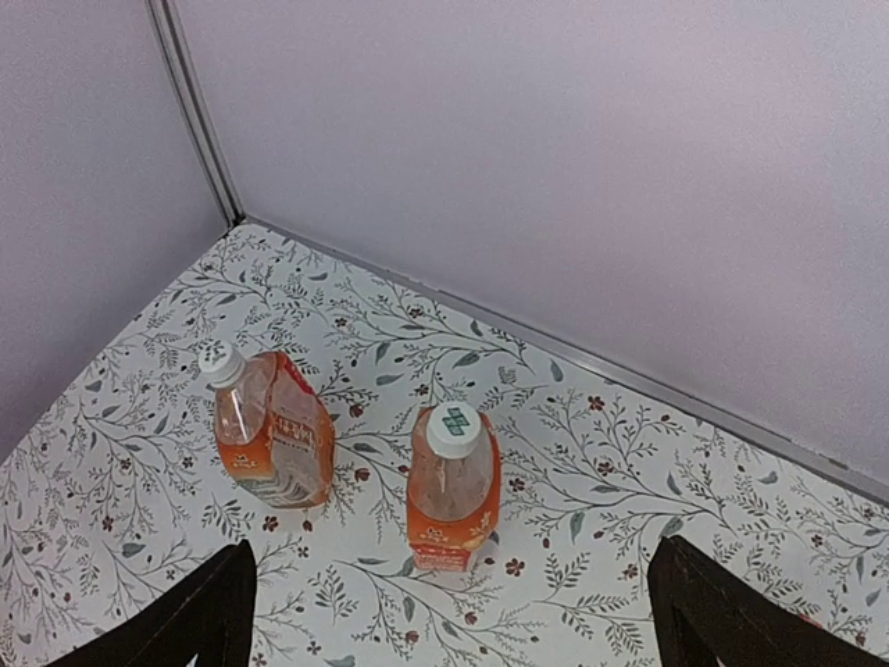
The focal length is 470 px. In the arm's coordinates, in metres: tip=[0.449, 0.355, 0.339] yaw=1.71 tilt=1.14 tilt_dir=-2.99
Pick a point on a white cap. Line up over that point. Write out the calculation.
White cap: at (454, 424)
Spot straight below the gripper: (468, 640)
Gap right in the image ≈ -0.002 m
Gap up in the image ≈ 0.107 m
Image right, in the arm's axes = (cos(yaw), sin(yaw)) = (cos(1.71), sin(1.71)) = (-0.139, 0.990)
Image up, in the arm's axes = (-sin(yaw), cos(yaw)) = (-0.990, -0.139)
Move = gap right * image right + gap up * image up = -0.002 * (-0.139, 0.990) + 0.107 * (-0.990, -0.139) = (-0.106, -0.017) m
Goal = tip + move = (0.449, 0.355) + (-0.106, -0.017) = (0.343, 0.338) m
Length of the move = sqrt((-0.106)^2 + (-0.017)^2) = 0.107 m
Already lined up (within 0.02 m)? 0.107 >= 0.02, so no
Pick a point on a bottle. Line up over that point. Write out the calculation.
Bottle: at (272, 427)
Spot straight below the gripper: (468, 640)
Gap right in the image ≈ -0.142 m
Gap up in the image ≈ 0.144 m
Image right, in the arm's axes = (cos(yaw), sin(yaw)) = (cos(1.71), sin(1.71)) = (-0.139, 0.990)
Image up, in the arm's axes = (-sin(yaw), cos(yaw)) = (-0.990, -0.139)
Move = gap right * image right + gap up * image up = -0.142 * (-0.139, 0.990) + 0.144 * (-0.990, -0.139) = (-0.123, -0.161) m
Goal = tip + move = (0.449, 0.355) + (-0.123, -0.161) = (0.326, 0.194) m
Length of the move = sqrt((-0.123)^2 + (-0.161)^2) = 0.203 m
Already lined up (within 0.02 m)? 0.203 >= 0.02, so no
